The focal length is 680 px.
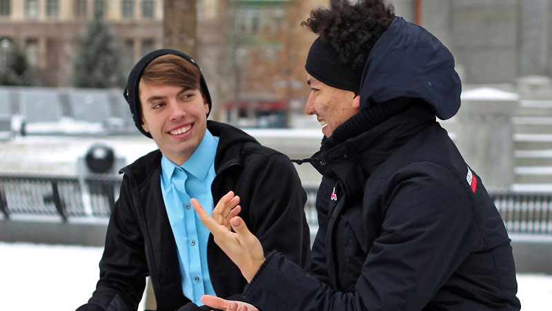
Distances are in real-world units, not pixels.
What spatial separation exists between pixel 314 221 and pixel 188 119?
5371 mm

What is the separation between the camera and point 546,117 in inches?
468

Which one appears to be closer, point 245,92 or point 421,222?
point 421,222

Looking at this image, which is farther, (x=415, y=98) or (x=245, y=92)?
(x=245, y=92)

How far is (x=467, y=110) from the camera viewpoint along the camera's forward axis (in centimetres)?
945

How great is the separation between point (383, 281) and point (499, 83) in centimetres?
1211

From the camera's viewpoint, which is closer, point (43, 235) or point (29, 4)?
point (43, 235)

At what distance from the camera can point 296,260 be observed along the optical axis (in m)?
2.84

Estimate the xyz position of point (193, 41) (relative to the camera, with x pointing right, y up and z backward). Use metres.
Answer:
(-0.68, 0.94, -5.54)

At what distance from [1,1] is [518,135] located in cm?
5971

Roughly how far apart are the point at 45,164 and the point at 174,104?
2089cm

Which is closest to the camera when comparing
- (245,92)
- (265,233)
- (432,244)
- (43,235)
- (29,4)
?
(432,244)

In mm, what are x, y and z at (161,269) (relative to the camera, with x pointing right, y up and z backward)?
(-489, -489, -2893)

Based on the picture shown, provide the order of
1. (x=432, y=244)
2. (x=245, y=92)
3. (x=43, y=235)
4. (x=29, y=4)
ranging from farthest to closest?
(x=29, y=4) → (x=245, y=92) → (x=43, y=235) → (x=432, y=244)

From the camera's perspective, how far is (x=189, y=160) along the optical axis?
295 centimetres

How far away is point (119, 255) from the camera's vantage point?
305cm

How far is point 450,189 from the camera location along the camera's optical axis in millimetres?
1764

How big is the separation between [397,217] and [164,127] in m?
1.44

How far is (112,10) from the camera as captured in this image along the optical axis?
60.6 meters

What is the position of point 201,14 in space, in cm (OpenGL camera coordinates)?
(-556, 1057, -5062)

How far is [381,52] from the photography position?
187 centimetres

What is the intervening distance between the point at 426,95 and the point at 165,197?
4.84 ft

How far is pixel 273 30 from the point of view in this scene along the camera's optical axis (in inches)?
1284
